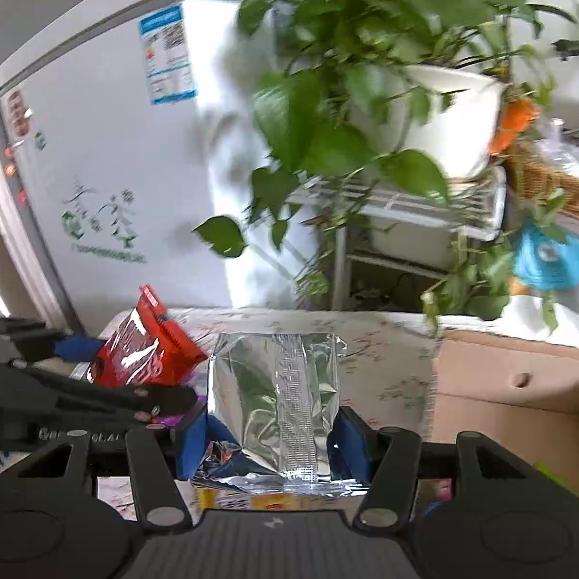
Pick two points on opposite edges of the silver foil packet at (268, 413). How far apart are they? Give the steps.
Actual size ≈ 4.5 cm
Edge pixels: (209, 413), (336, 414)
Apparent size = √((336 - 209)² + (414 - 413)²) = 127 px
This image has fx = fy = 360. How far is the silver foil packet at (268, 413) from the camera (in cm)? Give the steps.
Depth = focal length · actual size / apparent size = 360 · 4.5 / 127 = 12.8 cm
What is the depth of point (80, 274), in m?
0.660
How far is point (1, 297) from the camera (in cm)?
94.6
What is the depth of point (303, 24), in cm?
21.5
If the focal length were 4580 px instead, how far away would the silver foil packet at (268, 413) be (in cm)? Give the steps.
Depth = focal length · actual size / apparent size = 4580 · 4.5 / 127 = 162.3 cm
